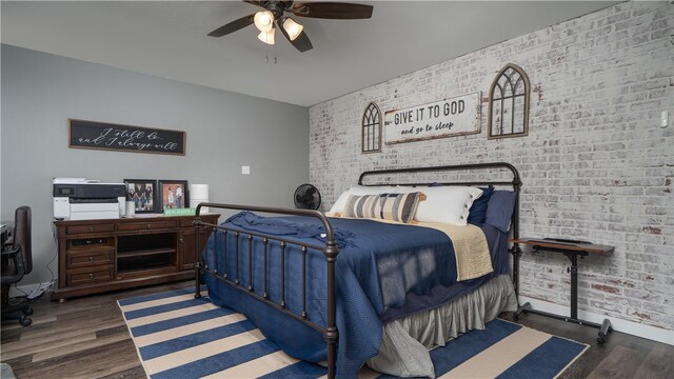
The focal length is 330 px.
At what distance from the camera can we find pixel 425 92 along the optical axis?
12.5ft

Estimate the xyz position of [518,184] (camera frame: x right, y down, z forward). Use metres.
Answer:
(1.62, -0.04, 2.98)

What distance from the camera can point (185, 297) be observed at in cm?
315

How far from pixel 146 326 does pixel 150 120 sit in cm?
253

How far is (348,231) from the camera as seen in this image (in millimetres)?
2238

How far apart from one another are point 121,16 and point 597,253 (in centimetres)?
404

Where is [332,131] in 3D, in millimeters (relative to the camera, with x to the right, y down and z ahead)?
(-72, -886, 5074)

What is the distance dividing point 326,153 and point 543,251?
319cm

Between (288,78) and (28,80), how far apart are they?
2.57 meters

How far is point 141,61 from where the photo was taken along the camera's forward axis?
3561 mm

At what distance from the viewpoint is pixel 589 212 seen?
103 inches

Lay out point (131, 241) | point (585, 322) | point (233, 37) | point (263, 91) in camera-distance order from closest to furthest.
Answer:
point (585, 322), point (233, 37), point (131, 241), point (263, 91)

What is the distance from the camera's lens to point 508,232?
118 inches

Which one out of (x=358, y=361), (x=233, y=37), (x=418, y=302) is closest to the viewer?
(x=358, y=361)

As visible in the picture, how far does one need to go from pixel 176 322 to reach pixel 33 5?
261 centimetres

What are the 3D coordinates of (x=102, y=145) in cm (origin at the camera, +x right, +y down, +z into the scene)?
(-257, -48, 368)

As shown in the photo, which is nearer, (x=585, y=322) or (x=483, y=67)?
(x=585, y=322)

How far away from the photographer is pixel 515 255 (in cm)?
301

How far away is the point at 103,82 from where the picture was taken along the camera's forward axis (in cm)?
368

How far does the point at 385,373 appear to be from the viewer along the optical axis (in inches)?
72.6

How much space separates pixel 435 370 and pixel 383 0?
96.6 inches

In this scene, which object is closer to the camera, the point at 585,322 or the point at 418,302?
the point at 418,302

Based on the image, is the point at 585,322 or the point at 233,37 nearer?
the point at 585,322
